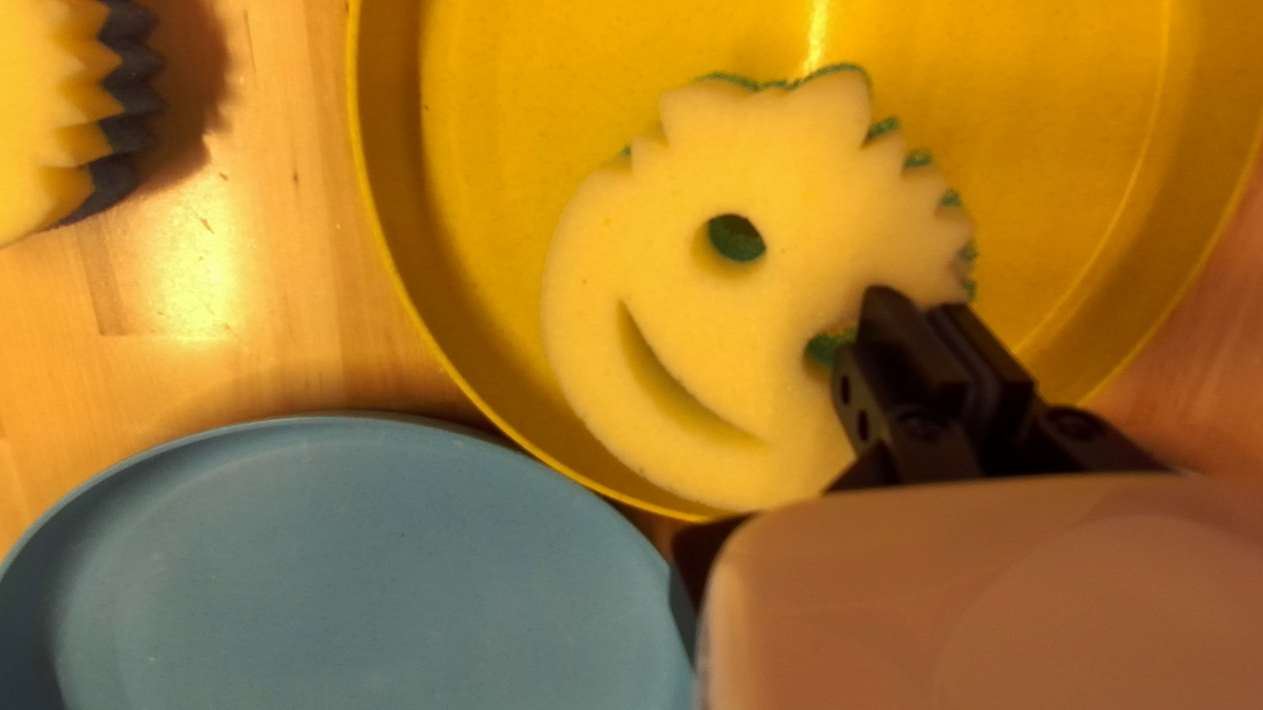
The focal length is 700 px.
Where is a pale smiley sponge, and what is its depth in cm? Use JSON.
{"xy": [765, 208], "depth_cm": 14.4}
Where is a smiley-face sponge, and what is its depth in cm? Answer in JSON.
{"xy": [76, 60], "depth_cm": 15.3}
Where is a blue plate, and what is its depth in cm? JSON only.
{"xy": [313, 563], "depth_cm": 24.9}
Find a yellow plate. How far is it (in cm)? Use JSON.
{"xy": [1081, 102], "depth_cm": 21.2}
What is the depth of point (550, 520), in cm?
25.1
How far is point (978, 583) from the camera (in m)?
0.068
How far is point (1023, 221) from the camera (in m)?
0.225
